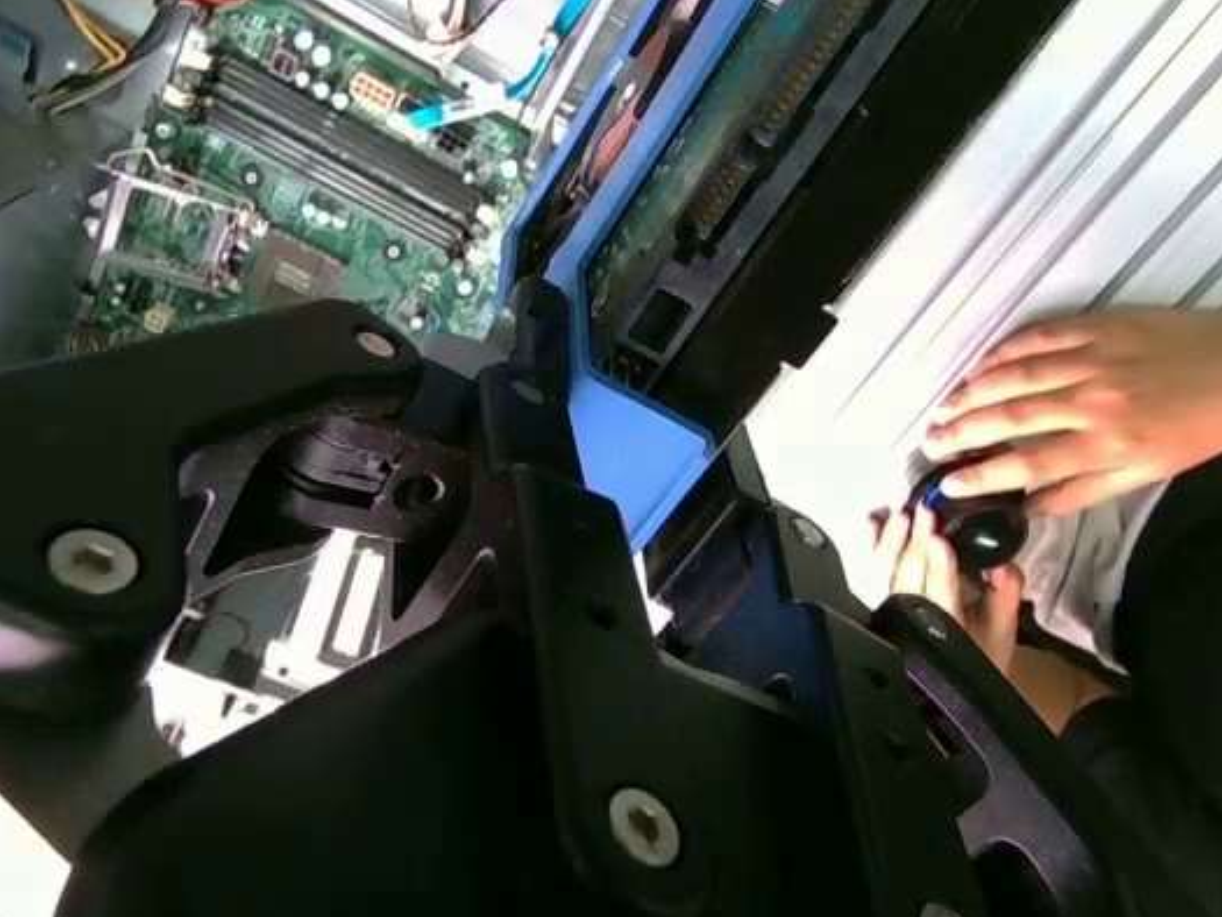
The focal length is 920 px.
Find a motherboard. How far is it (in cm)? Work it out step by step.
Pixel: (278, 182)
Edges: (106, 172), (527, 157)
Span in the image = sqrt((527 - 106)^2 + (172 - 157)^2) = 421 px
Actual span ≈ 19.0 cm
Distance = focal length * actual span / span in the image = 920 * 19.0 / 421 = 41.5 cm
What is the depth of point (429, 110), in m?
0.37
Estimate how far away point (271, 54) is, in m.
0.41
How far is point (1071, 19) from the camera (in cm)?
41.1
